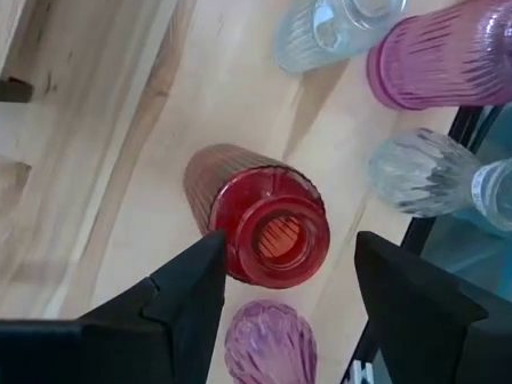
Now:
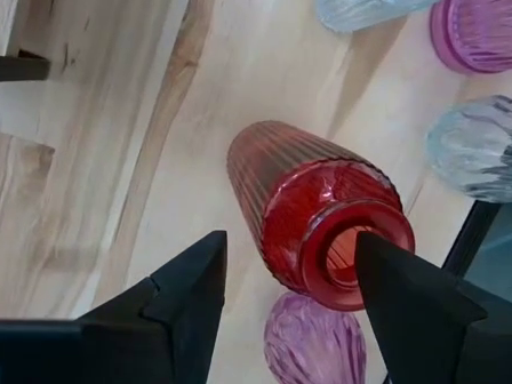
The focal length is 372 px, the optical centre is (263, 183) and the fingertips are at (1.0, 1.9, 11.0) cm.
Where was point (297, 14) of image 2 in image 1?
[257, 56]
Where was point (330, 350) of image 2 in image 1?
[285, 351]
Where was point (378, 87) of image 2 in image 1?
[326, 120]
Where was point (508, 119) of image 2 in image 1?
[429, 147]
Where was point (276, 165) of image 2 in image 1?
[224, 173]
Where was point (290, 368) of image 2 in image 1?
[249, 369]
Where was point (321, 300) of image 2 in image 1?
[261, 283]
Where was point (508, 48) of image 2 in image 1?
[425, 90]
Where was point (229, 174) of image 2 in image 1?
[185, 187]
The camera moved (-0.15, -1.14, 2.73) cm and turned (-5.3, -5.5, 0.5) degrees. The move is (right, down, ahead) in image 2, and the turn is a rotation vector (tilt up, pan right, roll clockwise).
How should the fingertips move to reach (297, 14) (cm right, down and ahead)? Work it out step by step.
In image 1: (257, 56)
Lens distortion: small
Corrected for the turn = (257, 56) rotated by (5.3, 5.5, -0.5) degrees = (292, 16)
Parallax in x = 292 - 297 = -5 px, too small to triangulate
Estimated depth: about 21.1 cm
Right of the camera = (x - centre x) * depth / focal length = (297 - 263) * 21.1 / 372 = 1.9 cm
Down from the camera = (y - centre y) * depth / focal length = (14 - 183) * 21.1 / 372 = -9.6 cm
From the fingertips = (right, down, depth) - fingertips = (1.9, -9.6, 21.1) - (1.0, 1.9, 11.0) = (0.9, -11.5, 10.1) cm
If I closed now, would that point be between the fingertips? no
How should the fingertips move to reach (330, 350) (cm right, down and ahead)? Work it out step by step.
In image 1: (285, 351)
Lens distortion: small
Corrected for the turn = (285, 351) rotated by (5.3, 5.5, -0.5) degrees = (321, 312)
Parallax in y = 312 - 350 = -38 px
Pixels from centre = 312 - 183 = 129 px
Depth = (focal length * move down - pixels from centre * move ahead) / parallax = (372 * (-1.14) - 129 * 2.73) / (-38) = (-424.08 - 352.17) / (-38) = -776.25 / (-38) = 20.4 cm
Right of the camera = (x - centre x) * depth / focal length = (330 - 263) * 20.4 / 372 = 3.7 cm
Down from the camera = (y - centre y) * depth / focal length = (350 - 183) * 20.4 / 372 = 9.2 cm
From the fingertips = (right, down, depth) - fingertips = (3.7, 9.2, 20.4) - (1.0, 1.9, 11.0) = (2.7, 7.3, 9.4) cm
If I closed now, would that point be between the fingertips? no
